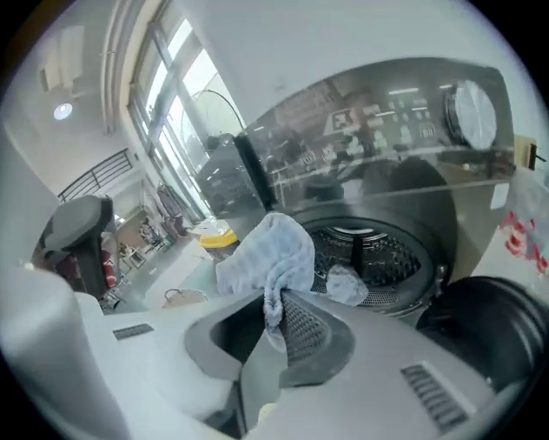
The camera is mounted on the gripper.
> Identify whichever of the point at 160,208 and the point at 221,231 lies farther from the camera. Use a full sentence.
As for the point at 160,208 and the point at 221,231, the farther away is the point at 160,208.
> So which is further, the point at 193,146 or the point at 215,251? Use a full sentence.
Seen from the camera, of the point at 193,146 and the point at 215,251 the further one is the point at 193,146.
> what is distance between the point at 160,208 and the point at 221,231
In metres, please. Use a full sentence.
The 3D distance between the point at 160,208 and the point at 221,231 comes to 3.13 m.
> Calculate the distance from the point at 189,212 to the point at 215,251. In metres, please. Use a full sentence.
In the real scene, the point at 189,212 and the point at 215,251 are separated by 3.58 m, point to point.
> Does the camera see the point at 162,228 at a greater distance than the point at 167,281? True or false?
true
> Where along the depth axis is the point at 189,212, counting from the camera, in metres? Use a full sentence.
Relative to the camera, the point at 189,212 sits at a depth of 3.54 m.
